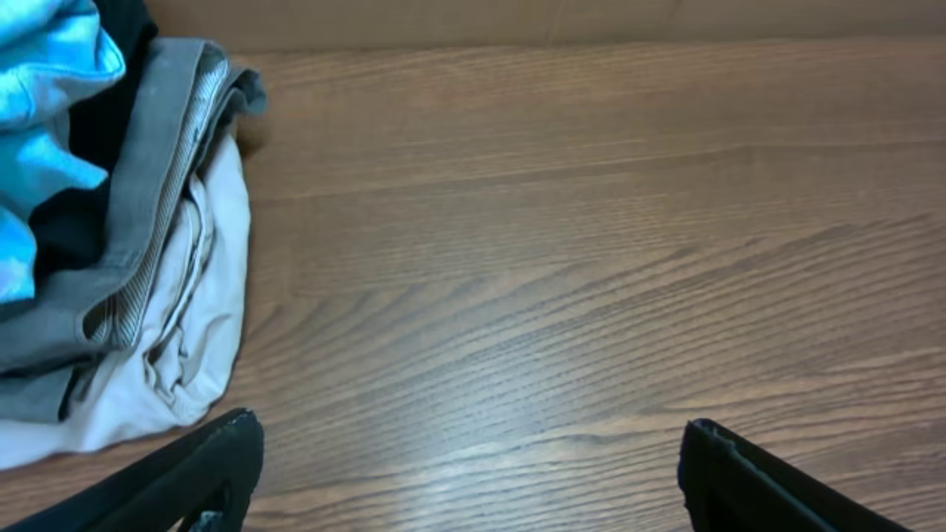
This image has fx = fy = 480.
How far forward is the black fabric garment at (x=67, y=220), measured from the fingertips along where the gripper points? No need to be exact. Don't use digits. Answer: fourteen centimetres
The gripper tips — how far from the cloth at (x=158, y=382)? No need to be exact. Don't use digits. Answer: twenty-six centimetres
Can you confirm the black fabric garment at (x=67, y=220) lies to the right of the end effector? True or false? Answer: false
